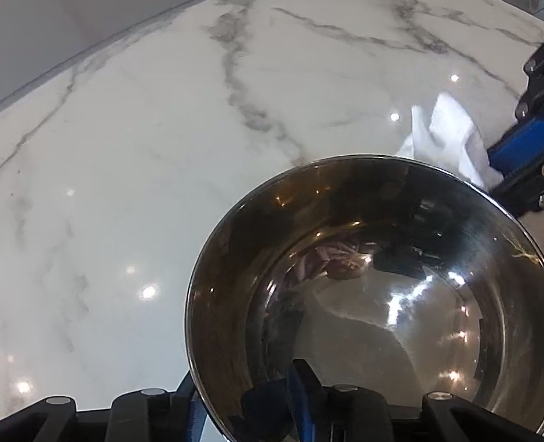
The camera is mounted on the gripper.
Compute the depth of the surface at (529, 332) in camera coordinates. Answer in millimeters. approximately 140 millimeters
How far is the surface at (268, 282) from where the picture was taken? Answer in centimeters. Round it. approximately 16 centimeters
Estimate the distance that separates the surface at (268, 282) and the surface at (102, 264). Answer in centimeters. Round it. approximately 12 centimeters
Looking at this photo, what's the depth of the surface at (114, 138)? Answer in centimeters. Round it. approximately 30 centimeters
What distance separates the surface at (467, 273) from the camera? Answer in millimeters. approximately 168 millimeters
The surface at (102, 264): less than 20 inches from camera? yep
